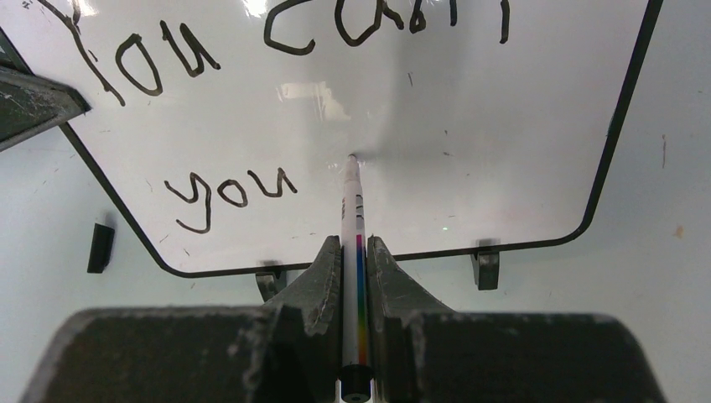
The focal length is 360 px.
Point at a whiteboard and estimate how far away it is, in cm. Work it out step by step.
Location: (467, 98)
Endpoints: (70, 138), (616, 138)
Span in the image = 616 - 70 = 546 px
Actual span ≈ 29.3 cm
Distance = focal length · actual span / span in the image = 360 · 29.3 / 546 = 19.3 cm
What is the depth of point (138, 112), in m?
0.19
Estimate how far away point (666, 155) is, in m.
0.25
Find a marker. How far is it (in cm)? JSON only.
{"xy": [356, 371], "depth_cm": 8.7}
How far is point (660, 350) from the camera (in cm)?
23.1
